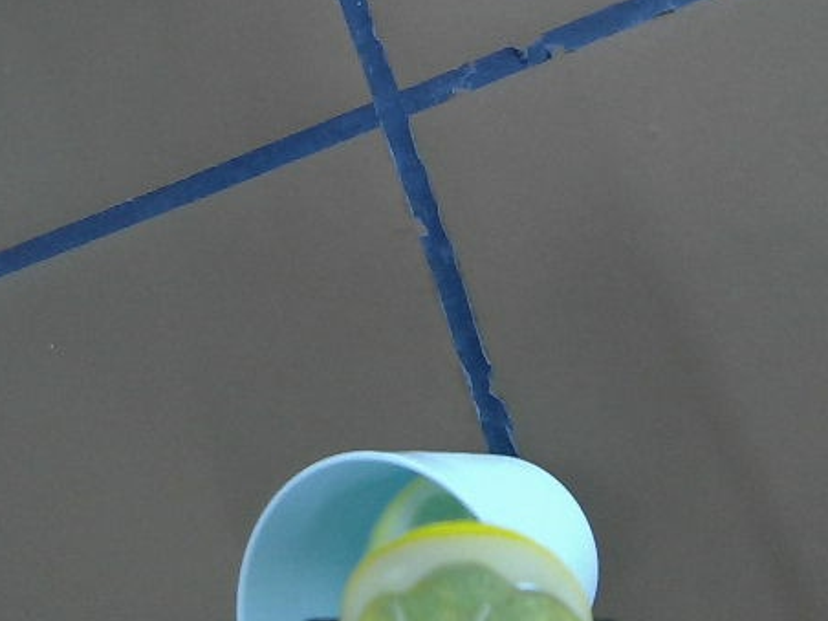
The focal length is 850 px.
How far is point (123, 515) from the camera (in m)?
0.302
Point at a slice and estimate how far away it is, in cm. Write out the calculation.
Position in the image: (455, 585)
Endpoints: (348, 585), (579, 585)
Apparent size = 579 - 348 = 231 px
Physical size ≈ 4.0 cm
Distance from the camera = focal length * physical size / apparent size = 850 * 4.0 / 231 = 14.7 cm
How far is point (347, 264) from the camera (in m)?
0.297
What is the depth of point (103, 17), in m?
0.339
